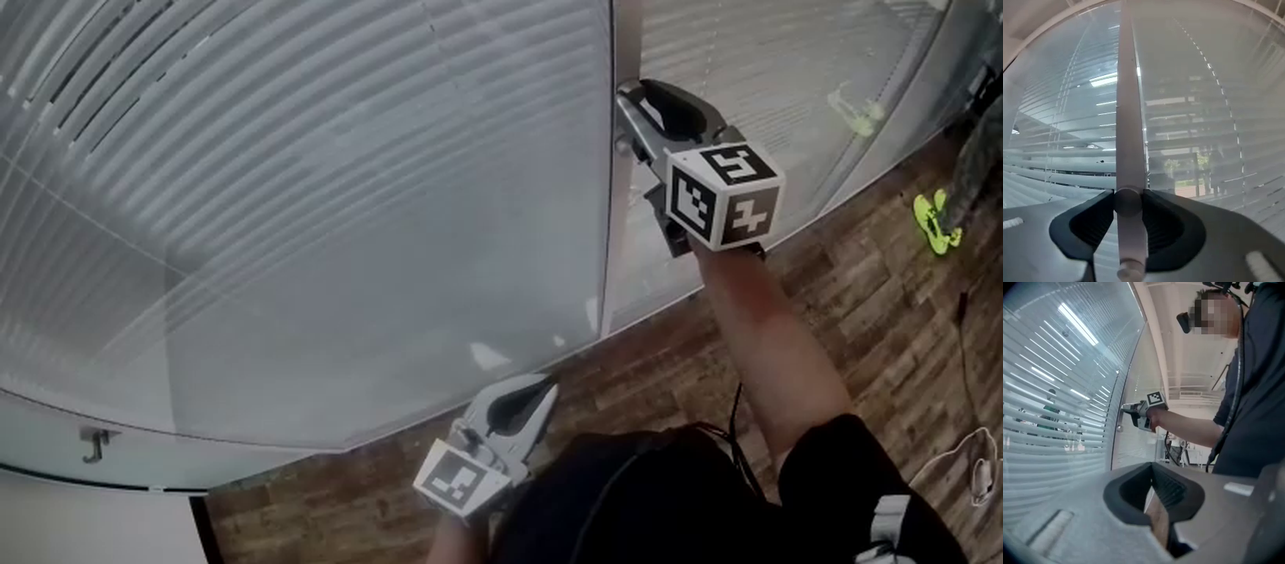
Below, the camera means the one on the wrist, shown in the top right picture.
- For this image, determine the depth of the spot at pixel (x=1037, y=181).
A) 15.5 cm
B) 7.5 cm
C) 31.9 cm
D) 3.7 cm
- A
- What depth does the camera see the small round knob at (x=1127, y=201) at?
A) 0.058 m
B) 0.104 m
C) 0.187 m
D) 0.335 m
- B
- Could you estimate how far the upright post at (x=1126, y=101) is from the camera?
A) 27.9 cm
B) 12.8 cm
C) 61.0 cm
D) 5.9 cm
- B
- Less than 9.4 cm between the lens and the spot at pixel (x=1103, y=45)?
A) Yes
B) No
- B
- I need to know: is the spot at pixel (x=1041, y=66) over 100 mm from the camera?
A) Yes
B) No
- A
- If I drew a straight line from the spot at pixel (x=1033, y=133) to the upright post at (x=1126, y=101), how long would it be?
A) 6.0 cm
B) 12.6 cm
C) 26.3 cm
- C
